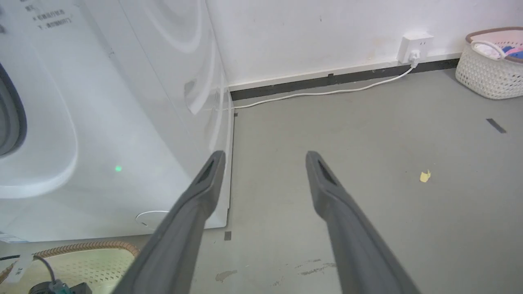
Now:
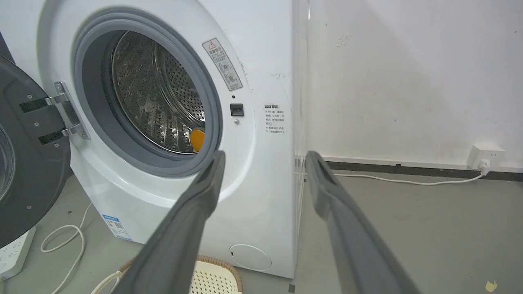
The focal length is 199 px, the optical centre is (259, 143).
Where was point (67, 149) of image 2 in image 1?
out of view
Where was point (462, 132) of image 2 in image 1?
[391, 21]
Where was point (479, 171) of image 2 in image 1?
[409, 65]
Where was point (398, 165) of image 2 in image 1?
[330, 75]
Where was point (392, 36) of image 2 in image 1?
out of view
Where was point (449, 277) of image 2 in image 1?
[385, 177]
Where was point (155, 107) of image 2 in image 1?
out of view
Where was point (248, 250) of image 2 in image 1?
[161, 216]
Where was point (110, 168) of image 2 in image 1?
out of view
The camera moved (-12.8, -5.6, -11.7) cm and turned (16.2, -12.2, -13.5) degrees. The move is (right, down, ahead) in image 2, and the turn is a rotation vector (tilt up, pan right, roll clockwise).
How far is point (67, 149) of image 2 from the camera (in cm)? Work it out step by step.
Match in image 1: out of view, so can't triangulate
Depth by eye: about 45.7 cm
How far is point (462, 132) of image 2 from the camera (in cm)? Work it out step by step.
Match in image 1: (391, 21)
Lens distortion: too large to triangulate
Depth by eye: about 72.4 cm
